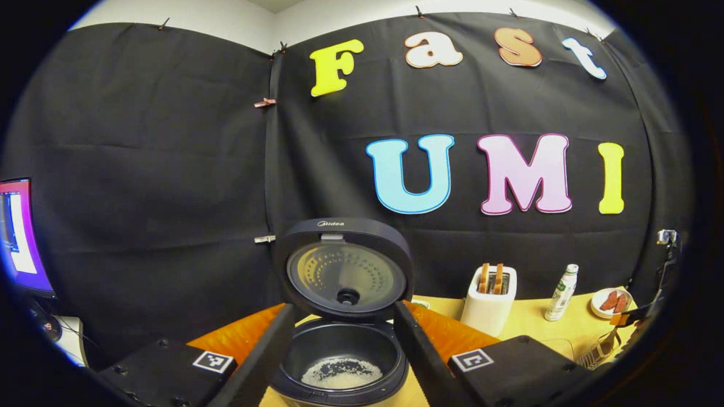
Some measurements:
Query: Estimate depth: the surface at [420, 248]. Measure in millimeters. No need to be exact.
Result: 837mm
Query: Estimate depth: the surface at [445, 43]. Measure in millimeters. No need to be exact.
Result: 689mm
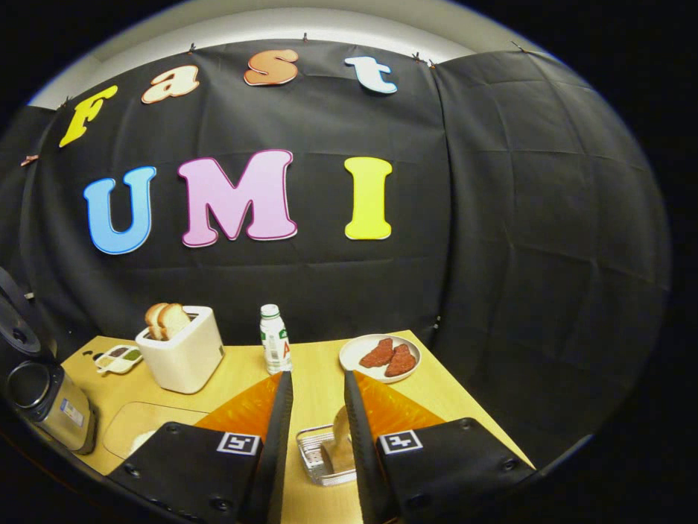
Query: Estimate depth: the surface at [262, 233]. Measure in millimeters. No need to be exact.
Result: 689mm
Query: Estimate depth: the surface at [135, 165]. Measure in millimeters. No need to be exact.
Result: 489mm
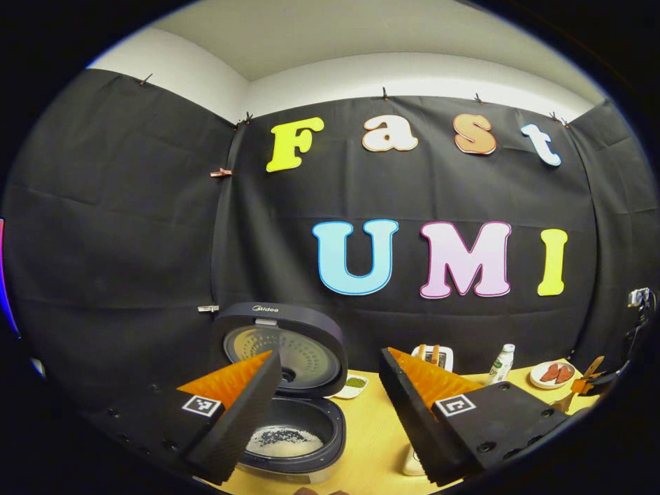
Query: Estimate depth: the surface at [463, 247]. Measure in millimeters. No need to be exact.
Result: 702mm
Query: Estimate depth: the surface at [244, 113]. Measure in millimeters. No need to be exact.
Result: 1198mm
